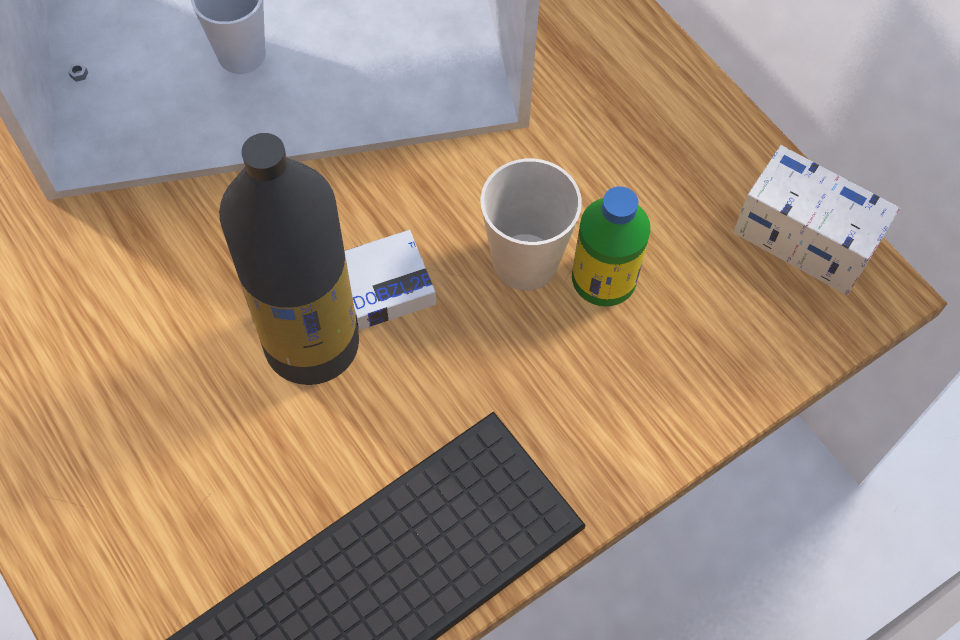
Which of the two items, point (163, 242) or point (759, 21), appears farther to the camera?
point (759, 21)

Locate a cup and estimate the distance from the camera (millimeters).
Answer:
[529, 216], 1175 millimeters

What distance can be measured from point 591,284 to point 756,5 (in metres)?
0.594

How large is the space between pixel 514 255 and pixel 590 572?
3.125ft

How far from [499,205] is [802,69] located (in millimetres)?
585

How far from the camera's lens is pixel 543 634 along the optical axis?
1.887 meters

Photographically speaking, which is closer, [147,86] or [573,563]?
[573,563]

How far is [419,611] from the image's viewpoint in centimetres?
102.5

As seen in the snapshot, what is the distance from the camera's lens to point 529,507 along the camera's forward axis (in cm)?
106.5

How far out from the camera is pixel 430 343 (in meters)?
1.151

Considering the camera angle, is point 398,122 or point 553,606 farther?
point 553,606

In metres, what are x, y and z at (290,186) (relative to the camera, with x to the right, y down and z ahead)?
(-0.136, -0.096, 0.895)

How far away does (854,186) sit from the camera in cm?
114.9

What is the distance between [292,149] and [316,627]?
1.546 feet

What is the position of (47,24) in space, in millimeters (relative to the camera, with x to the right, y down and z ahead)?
(-447, -305, 1291)

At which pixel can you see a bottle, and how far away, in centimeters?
[291,263], 93.0 centimeters

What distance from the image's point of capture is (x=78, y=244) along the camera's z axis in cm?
119.2

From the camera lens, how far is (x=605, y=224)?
1.073 m

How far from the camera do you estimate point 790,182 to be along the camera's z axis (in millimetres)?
1150
